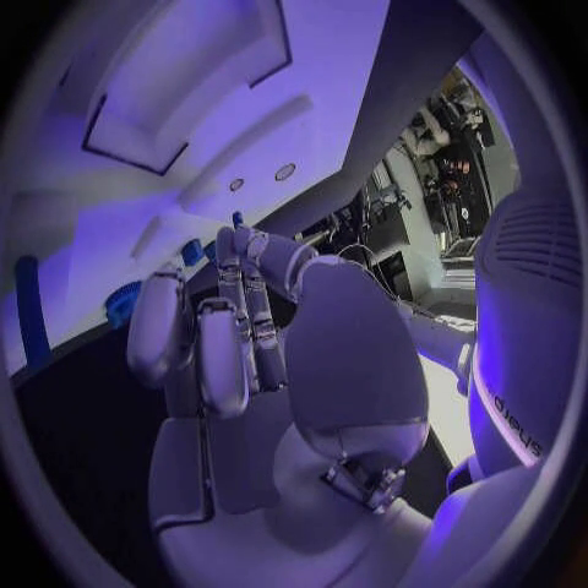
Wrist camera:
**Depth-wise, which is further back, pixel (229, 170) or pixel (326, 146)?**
pixel (326, 146)

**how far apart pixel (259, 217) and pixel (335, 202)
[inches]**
approximately 11.6 inches

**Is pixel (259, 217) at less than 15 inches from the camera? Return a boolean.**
true

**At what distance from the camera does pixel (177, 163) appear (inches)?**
approximately 2.8 inches

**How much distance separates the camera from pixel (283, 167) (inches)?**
approximately 5.4 inches

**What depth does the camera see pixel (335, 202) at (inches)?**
approximately 17.3 inches

